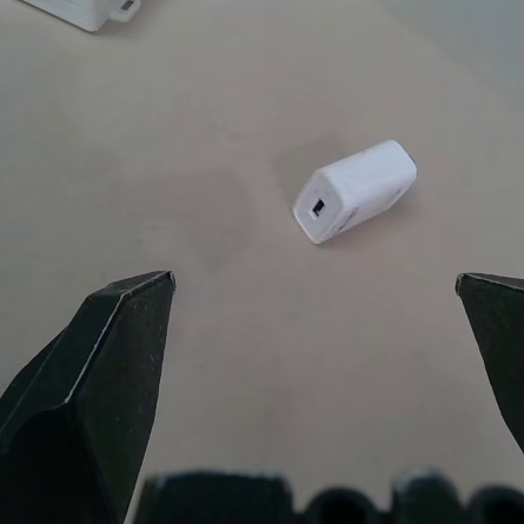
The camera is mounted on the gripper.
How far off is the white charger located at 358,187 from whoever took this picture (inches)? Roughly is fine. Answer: Close to 7 inches.
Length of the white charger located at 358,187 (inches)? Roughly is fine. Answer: 2 inches.
